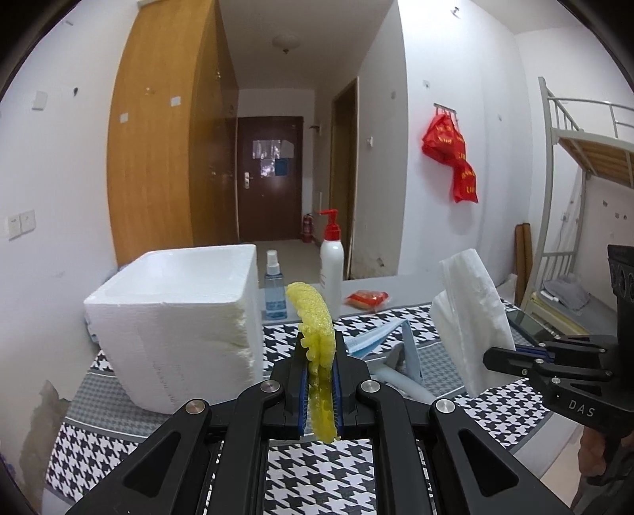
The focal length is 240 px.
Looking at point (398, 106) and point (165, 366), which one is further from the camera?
point (398, 106)

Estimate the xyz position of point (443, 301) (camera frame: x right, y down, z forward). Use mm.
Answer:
(97, 20, 173)

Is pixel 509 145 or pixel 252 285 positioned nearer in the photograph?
pixel 252 285

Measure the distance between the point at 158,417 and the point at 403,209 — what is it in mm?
1511

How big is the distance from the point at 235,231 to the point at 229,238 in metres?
0.715

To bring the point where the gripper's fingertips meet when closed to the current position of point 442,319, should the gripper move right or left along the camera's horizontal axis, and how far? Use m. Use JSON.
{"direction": "right", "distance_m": 0.097}

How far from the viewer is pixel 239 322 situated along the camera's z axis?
195mm

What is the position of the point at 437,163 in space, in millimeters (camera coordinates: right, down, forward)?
(761, -719, 1319)

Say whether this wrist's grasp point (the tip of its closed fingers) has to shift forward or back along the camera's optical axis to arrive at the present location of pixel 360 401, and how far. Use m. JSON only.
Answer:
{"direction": "back", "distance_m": 0.055}

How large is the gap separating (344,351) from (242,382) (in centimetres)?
16.0

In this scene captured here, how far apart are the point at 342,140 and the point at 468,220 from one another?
174.9cm

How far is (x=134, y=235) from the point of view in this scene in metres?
1.169

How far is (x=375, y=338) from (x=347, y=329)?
0.141 meters

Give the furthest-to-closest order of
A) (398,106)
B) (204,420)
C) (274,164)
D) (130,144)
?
(274,164), (398,106), (130,144), (204,420)

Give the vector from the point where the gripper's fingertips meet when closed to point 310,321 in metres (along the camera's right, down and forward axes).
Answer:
(-0.003, -0.016, -0.031)

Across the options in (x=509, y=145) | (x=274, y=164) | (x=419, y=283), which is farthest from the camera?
(x=274, y=164)

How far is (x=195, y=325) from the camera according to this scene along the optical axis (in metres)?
0.185

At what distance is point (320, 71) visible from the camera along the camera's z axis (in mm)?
2411

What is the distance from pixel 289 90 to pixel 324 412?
13.922 ft

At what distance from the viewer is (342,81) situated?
2045mm

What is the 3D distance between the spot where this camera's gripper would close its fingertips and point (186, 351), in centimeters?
14.1

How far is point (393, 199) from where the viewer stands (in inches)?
59.63

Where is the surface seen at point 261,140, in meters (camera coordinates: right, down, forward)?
(-0.889, -2.093, 3.283)

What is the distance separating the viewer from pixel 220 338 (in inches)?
7.64

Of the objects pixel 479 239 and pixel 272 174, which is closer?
pixel 479 239

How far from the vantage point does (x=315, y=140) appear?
3.299 m

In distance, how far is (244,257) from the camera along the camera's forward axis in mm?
283
